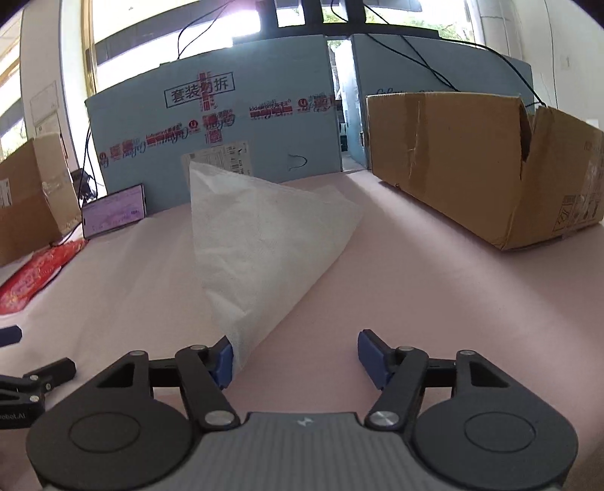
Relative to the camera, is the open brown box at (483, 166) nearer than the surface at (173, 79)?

Yes

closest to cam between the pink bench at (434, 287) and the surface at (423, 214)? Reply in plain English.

The pink bench at (434, 287).

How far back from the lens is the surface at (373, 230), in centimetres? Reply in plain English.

The depth is 31.4 centimeters.

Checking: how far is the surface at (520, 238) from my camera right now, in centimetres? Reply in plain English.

It's 20.5 centimeters away.

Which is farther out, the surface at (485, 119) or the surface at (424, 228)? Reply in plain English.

That would be the surface at (424, 228).

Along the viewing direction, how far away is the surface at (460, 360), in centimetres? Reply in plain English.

It's 7.9 centimeters away.

